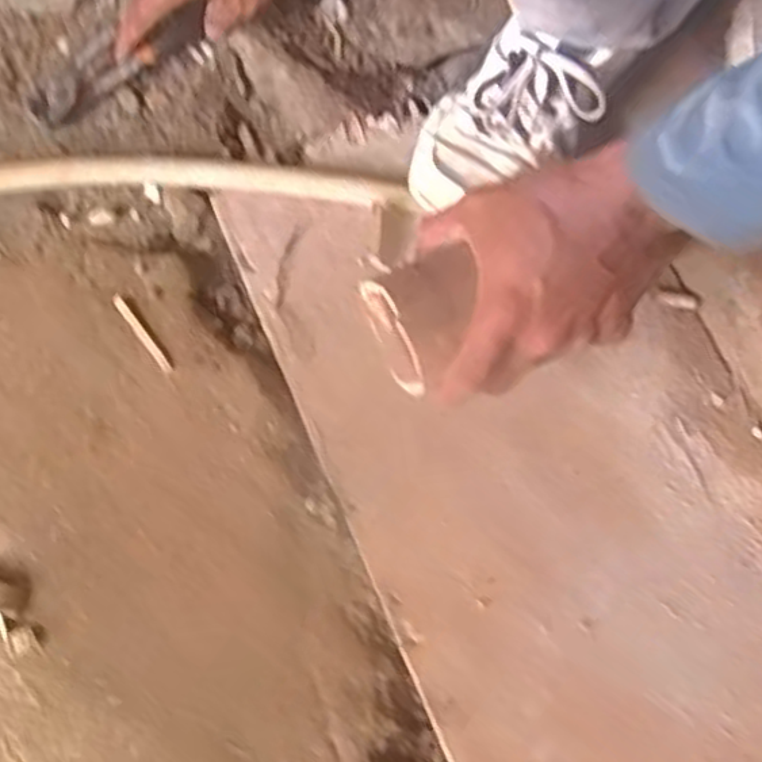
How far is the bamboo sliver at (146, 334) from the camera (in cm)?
61.5
